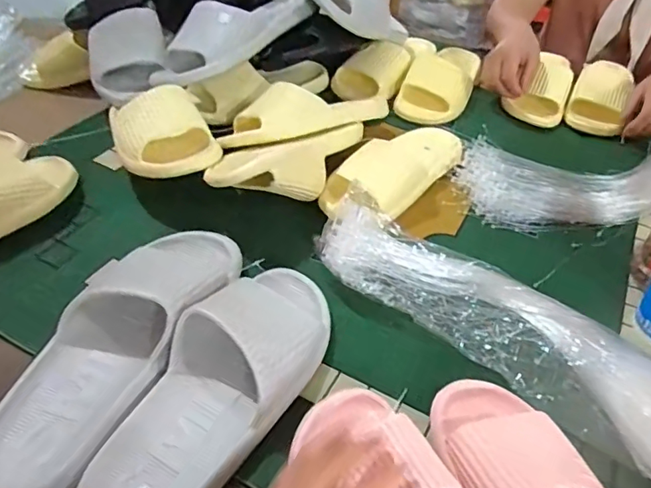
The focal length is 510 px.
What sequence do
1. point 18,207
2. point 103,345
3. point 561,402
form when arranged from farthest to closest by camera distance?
point 18,207 → point 103,345 → point 561,402

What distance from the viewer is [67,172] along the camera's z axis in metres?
0.636

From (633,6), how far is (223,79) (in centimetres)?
78.7

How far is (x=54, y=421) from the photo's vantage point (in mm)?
425

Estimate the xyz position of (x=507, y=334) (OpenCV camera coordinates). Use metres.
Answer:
(0.180, 0.089, 0.492)

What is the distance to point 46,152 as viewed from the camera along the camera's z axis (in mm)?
705

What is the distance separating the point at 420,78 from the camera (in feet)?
2.771

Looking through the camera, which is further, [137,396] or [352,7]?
[352,7]

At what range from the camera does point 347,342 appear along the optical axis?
0.494 meters

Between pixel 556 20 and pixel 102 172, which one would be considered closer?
pixel 102 172

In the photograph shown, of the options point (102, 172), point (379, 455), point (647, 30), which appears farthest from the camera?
point (647, 30)

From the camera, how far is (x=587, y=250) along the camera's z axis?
1.980ft

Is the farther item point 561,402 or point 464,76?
point 464,76

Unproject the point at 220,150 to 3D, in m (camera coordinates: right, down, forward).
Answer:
(-0.125, -0.113, 0.630)

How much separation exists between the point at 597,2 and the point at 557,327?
79.9cm

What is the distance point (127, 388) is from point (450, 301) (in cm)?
30.9

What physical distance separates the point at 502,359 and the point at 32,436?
0.402m

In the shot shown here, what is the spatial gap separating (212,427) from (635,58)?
3.343ft

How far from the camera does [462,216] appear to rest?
2.131 feet

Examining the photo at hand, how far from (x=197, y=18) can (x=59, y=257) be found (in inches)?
14.95

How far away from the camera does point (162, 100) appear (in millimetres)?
628

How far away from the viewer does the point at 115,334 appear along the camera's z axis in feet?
1.621

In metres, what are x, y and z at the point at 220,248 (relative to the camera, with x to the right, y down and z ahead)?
(-0.108, 0.005, 0.545)
